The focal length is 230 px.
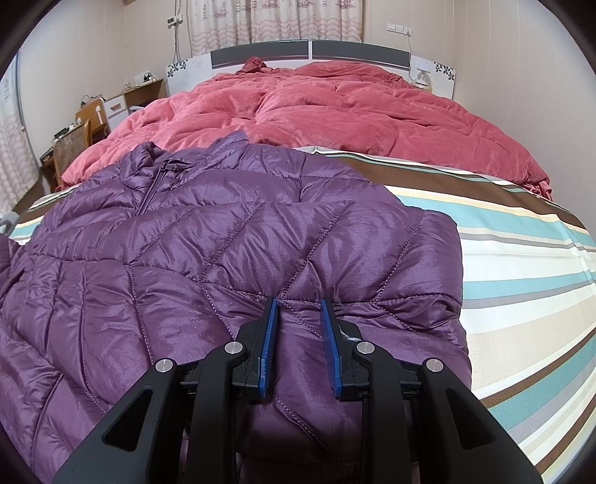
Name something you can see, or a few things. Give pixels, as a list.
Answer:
- striped sheet [522, 268]

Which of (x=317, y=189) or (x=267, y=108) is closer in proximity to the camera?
(x=317, y=189)

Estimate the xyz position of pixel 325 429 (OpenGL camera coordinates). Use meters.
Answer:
(0.011, -0.072, -0.069)

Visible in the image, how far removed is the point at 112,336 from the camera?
0.297ft

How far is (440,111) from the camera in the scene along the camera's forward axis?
584 millimetres

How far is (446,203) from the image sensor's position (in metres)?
0.205

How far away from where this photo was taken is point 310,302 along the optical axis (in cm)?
11.5

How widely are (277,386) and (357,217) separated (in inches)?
4.11

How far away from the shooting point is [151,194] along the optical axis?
0.609 feet

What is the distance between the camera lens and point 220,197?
172 mm

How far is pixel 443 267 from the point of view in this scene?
109 millimetres

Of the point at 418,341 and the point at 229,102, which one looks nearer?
the point at 418,341

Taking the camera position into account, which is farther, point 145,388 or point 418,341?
point 418,341

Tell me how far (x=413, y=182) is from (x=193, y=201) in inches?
8.97

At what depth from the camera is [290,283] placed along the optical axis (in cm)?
12.0

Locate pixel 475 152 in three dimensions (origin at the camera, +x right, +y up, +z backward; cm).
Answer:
(46.1, 25.0, -41.9)

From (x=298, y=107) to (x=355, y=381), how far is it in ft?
1.765

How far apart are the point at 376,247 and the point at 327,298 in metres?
0.040
